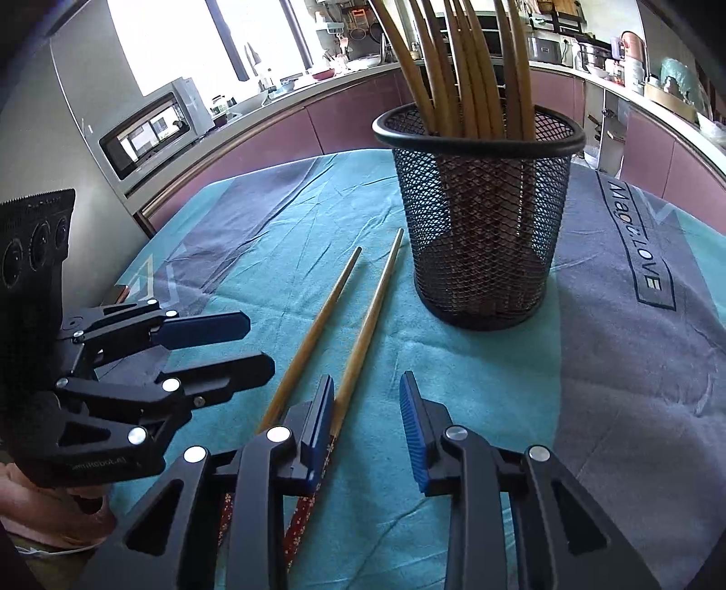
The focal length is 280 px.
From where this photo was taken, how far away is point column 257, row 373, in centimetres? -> 10.7
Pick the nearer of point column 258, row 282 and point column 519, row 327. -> point column 519, row 327
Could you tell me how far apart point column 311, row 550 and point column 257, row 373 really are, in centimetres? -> 7.9
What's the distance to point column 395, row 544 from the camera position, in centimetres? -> 7.8
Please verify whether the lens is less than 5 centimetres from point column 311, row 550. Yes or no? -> no
